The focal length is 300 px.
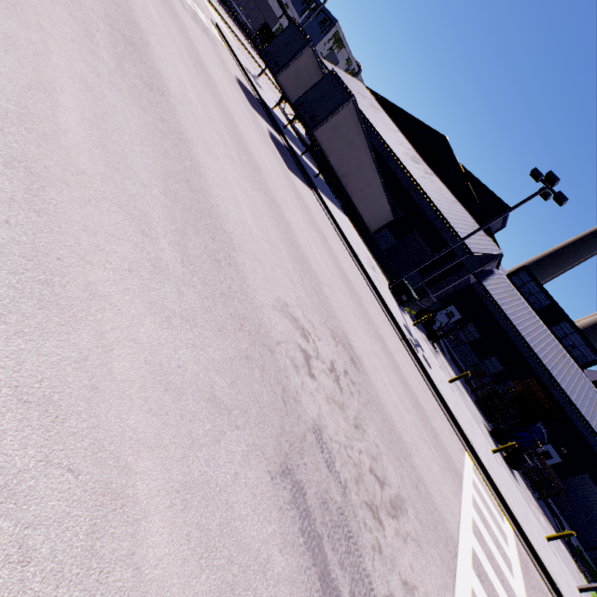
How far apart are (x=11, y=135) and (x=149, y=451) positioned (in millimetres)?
3545

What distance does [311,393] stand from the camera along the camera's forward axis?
5.09 metres

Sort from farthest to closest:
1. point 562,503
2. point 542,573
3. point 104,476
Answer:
point 562,503
point 542,573
point 104,476

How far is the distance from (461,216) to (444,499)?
22158 mm

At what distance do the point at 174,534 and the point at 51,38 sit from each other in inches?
279

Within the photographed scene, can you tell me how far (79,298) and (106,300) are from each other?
0.24 metres

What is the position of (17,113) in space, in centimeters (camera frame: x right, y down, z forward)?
(-318, -209, 337)

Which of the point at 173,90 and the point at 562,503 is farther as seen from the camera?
the point at 562,503

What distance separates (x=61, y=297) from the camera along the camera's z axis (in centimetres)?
264

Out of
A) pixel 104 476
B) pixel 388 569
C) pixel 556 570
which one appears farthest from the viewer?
pixel 556 570

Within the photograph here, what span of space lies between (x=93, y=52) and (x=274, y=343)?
21.0 ft

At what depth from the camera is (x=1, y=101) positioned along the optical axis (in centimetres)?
329

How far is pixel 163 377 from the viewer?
301 centimetres

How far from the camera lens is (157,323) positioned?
10.9 ft

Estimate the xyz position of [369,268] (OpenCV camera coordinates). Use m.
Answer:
(4.10, -1.74, 17.14)

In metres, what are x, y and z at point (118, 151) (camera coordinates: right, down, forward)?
(-2.71, -2.22, 4.51)

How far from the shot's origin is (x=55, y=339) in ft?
7.93

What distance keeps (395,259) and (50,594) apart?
98.0ft

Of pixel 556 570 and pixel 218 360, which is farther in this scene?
pixel 556 570

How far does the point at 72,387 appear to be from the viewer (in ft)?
7.63

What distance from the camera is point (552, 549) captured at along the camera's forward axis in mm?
14023

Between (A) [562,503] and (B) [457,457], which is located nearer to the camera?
(B) [457,457]

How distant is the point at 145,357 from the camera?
2.97 metres
